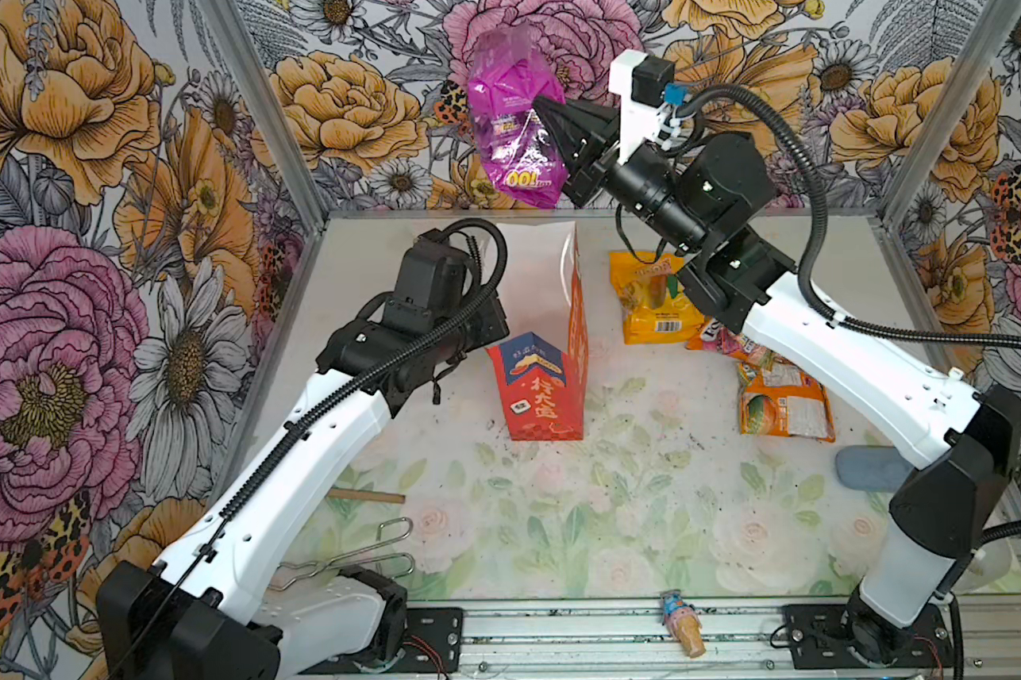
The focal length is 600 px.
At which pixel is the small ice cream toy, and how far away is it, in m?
(683, 622), 0.744 m
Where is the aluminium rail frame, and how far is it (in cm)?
(713, 663), 74.8 cm
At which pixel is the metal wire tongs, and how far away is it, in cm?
(335, 562), 81.4 cm
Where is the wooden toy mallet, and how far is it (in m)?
(337, 493), 0.874 m
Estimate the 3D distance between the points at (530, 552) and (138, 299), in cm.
61.2
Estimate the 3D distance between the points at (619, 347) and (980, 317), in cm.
60.9
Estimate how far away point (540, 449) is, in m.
0.92
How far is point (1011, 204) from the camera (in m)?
0.94
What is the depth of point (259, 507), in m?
0.43
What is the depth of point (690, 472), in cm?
89.9
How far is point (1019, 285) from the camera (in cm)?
92.7
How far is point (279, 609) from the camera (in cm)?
52.0
